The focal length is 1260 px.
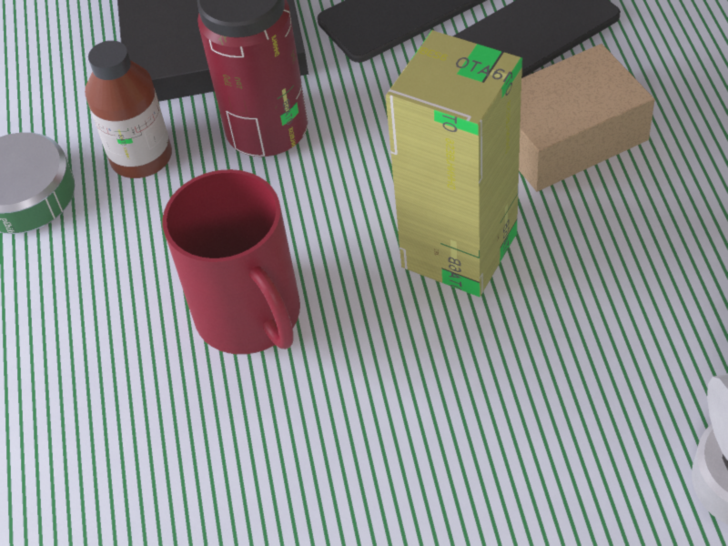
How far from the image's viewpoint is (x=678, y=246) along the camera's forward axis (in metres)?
0.951

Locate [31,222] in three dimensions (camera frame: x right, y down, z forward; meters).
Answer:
(-0.264, -0.040, 0.998)

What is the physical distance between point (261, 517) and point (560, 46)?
0.487m

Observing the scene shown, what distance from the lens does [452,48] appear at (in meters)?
0.830

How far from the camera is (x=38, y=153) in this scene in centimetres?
101.3

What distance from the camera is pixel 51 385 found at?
921 millimetres

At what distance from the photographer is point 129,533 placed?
33.27 inches

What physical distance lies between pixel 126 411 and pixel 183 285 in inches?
4.01

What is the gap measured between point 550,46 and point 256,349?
14.91 inches

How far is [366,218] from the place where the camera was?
39.01 inches

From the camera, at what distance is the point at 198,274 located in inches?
33.46

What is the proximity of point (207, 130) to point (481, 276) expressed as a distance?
28.7cm

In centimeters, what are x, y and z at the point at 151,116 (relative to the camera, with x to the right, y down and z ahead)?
(-16.8, -12.3, 99.6)

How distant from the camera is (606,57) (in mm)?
1007

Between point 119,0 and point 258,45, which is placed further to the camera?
point 119,0

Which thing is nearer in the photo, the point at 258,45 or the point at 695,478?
the point at 695,478

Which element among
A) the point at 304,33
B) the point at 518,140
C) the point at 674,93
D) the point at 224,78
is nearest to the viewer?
the point at 518,140
